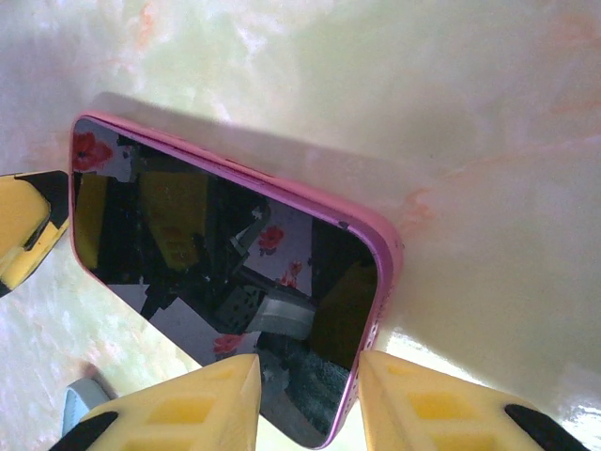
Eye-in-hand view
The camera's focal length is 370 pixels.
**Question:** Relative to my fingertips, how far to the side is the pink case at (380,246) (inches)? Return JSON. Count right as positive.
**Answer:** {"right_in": 0.7}

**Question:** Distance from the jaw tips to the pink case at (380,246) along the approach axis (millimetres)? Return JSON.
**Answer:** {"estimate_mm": 8}

